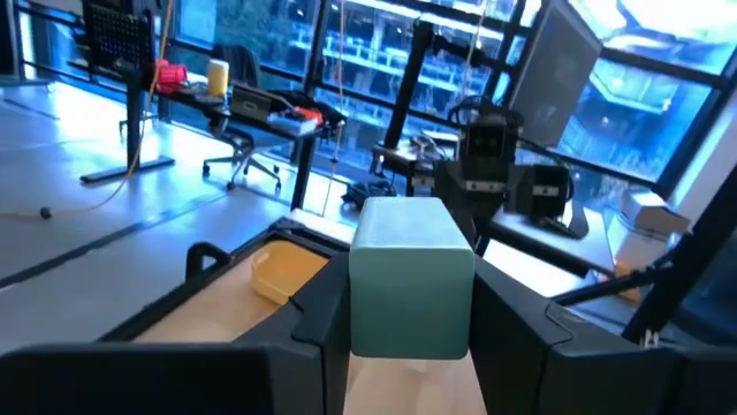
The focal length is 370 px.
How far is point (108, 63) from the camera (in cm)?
218.4
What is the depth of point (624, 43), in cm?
292.7
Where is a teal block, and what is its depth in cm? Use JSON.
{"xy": [408, 277], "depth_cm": 8.9}
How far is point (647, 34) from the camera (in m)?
2.872
